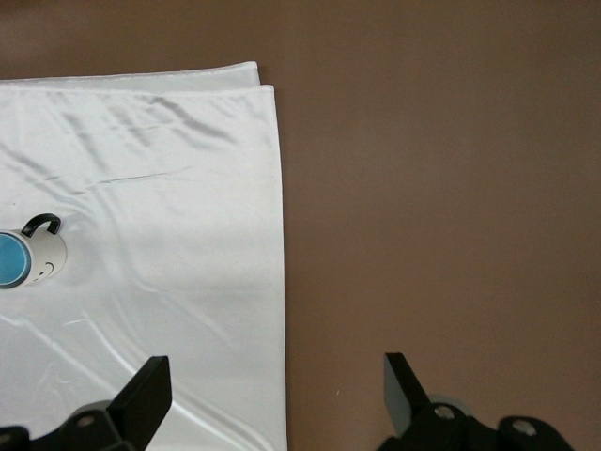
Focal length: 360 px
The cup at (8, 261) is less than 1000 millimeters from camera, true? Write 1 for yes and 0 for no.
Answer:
1
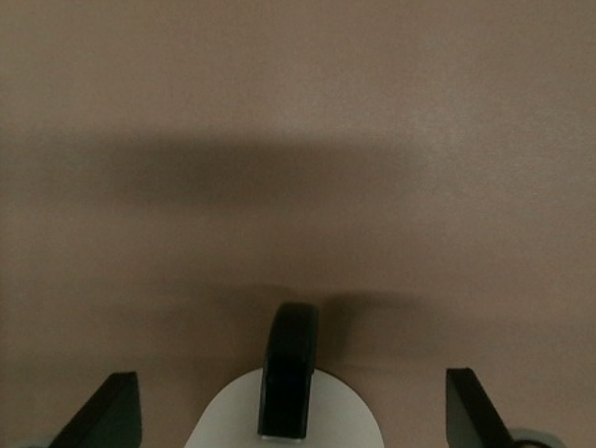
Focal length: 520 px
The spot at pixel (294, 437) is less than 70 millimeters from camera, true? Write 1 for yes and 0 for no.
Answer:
0
